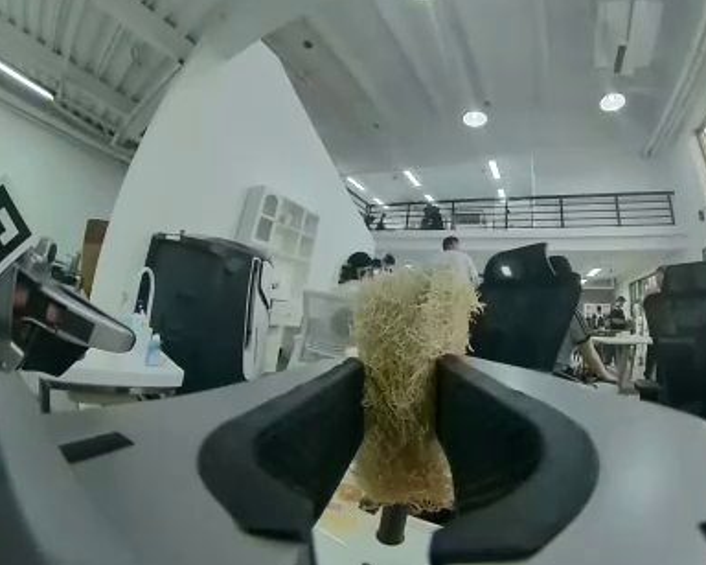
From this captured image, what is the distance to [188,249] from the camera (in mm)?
1464

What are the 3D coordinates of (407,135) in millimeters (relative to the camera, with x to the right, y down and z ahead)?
(1360, -3892, 6550)

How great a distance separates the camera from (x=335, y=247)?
4157 millimetres

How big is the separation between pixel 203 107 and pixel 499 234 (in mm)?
5478

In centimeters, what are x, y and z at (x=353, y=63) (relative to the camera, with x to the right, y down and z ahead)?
(-16.4, -459.2, 476.6)

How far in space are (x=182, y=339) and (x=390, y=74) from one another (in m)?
6.033

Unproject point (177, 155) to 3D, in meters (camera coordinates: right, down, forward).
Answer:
(-1.187, -0.760, 1.595)

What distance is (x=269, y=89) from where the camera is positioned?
2.813 meters

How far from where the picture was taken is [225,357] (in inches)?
61.91

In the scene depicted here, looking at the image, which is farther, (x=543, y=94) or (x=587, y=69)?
(x=543, y=94)

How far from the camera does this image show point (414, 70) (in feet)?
14.890

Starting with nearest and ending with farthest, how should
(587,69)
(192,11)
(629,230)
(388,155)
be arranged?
(192,11)
(587,69)
(629,230)
(388,155)

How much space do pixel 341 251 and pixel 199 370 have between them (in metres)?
3.061

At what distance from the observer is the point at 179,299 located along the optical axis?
1.449 m

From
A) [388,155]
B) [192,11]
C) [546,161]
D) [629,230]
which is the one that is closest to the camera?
[192,11]

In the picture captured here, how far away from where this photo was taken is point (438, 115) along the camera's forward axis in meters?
5.557

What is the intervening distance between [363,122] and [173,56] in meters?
5.770

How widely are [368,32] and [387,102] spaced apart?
1858mm

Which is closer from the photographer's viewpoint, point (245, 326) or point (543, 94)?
point (245, 326)

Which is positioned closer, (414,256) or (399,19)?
(399,19)

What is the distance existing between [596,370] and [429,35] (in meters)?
5.610

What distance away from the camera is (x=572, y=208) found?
459.9 cm

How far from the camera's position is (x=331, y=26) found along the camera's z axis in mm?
3958
